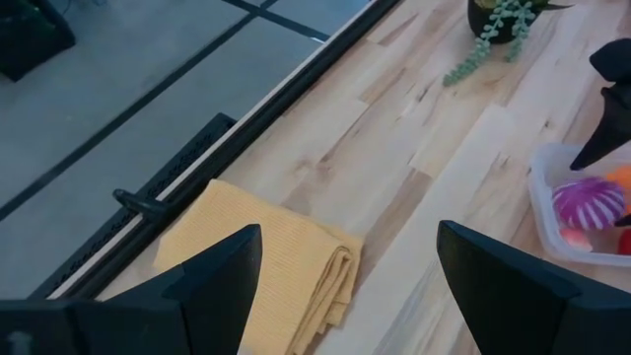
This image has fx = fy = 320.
How far is the spot at pixel (474, 90) from me, looking through this camera (m)? 0.443 m
The spot at pixel (431, 135) is how far from the spot at pixel (182, 259) (m)? 0.329 m
What's the camera depth reading for the spot at pixel (431, 135) (m)? 0.412 m
Which of the spot at pixel (420, 66) and the spot at pixel (182, 259) is at the front, depth-wise? The spot at pixel (182, 259)
What's the 3D distance the spot at pixel (380, 339) to the spot at pixel (420, 66) (m)? 0.380 m
What's the spatial distance between the spot at pixel (98, 250) and the spot at pixel (287, 16) (m)? 2.127 m
What's the range from the camera to the spot at pixel (380, 339) (m)? 0.300 m
